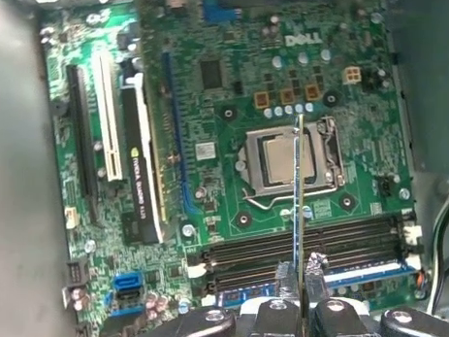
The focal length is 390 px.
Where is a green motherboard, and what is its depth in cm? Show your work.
Position in the image: (177, 96)
Edges: (58, 165), (401, 124)
Apparent size = sqrt((401 - 58)**2 + (165 - 124)**2) = 345 px
Real size ~ 24.5 cm
Distance from the camera = focal length * real size / apparent size = 390 * 24.5 / 345 = 27.7 cm
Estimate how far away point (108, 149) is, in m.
0.251
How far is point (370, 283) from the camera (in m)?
0.270
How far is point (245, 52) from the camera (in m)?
0.279
